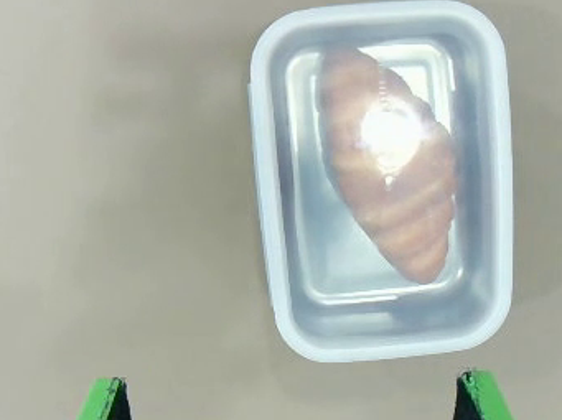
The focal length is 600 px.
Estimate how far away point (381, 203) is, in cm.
32.5
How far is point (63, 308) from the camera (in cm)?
39.7
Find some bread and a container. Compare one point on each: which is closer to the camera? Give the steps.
Bread: pixel (389, 152), depth ≈ 31.6 cm
Container: pixel (345, 307), depth ≈ 38.6 cm
Compare the depths: 31.6 < 38.6
Answer: bread
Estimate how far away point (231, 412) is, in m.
0.409
